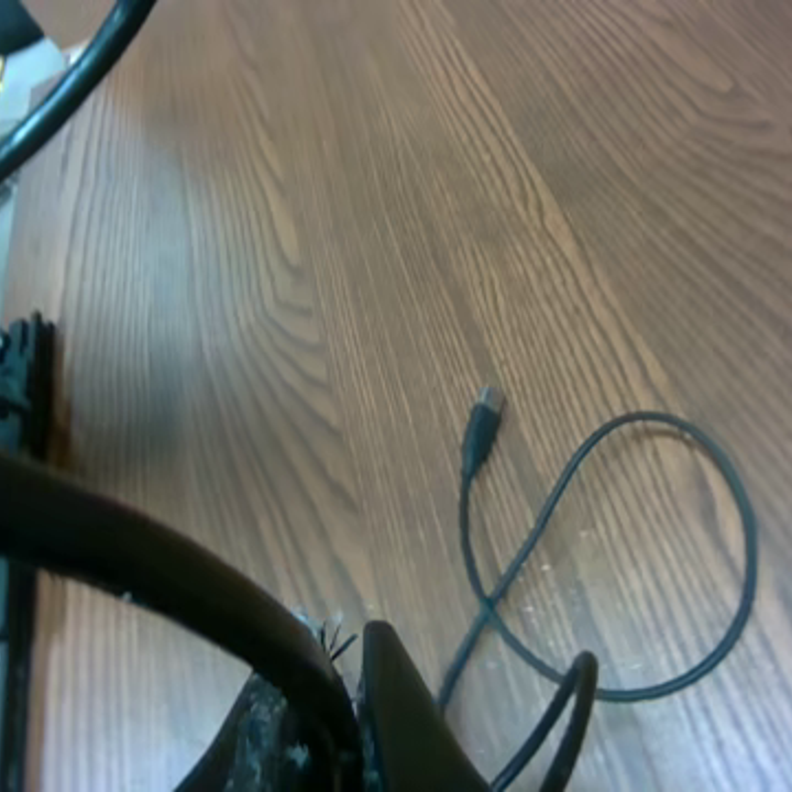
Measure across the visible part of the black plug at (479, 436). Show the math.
Actual size ~ 4.8 cm
Edge pixels: (468, 477), (494, 388)
Size in the image = sqrt((494 - 468)**2 + (477 - 388)**2) = 93 px
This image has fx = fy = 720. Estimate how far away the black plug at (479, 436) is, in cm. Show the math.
Distance = focal length * actual size / size in the image = 720 * 4.8 / 93 = 37.2 cm
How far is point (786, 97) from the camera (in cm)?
40.3
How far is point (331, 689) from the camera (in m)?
0.071
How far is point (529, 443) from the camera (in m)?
0.352
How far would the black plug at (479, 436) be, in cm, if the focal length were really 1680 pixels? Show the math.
Distance = focal length * actual size / size in the image = 1680 * 4.8 / 93 = 86.7 cm
